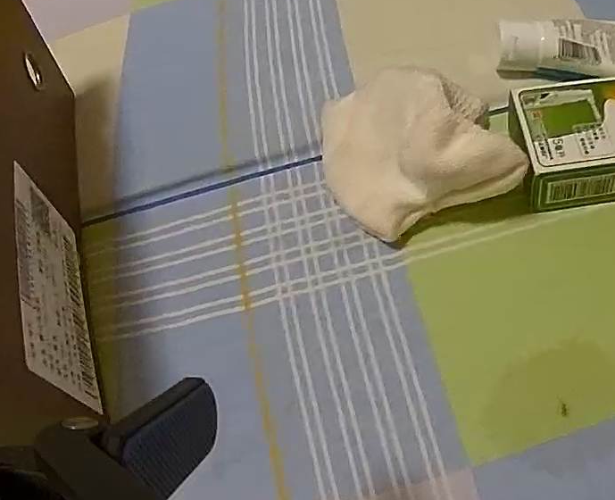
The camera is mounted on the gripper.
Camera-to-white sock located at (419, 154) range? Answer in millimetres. 267
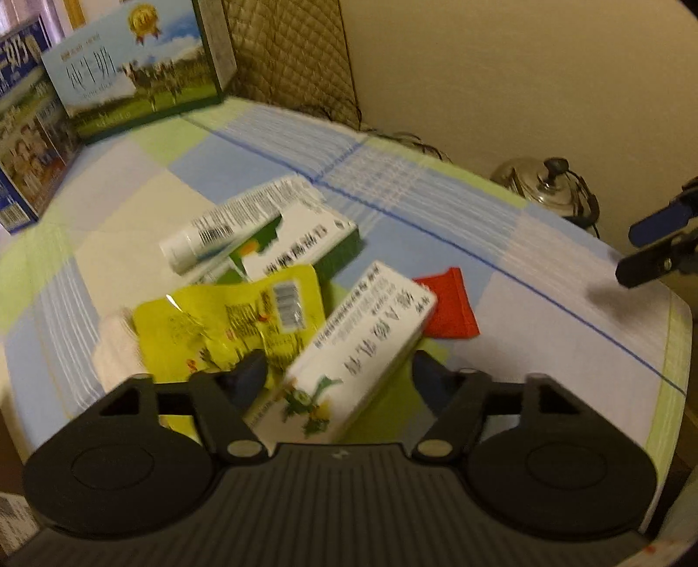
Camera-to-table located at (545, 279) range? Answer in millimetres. 200
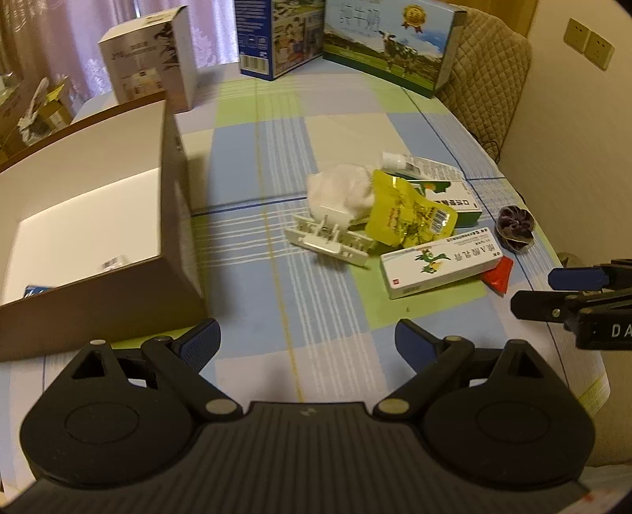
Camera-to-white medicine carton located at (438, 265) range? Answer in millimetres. 252
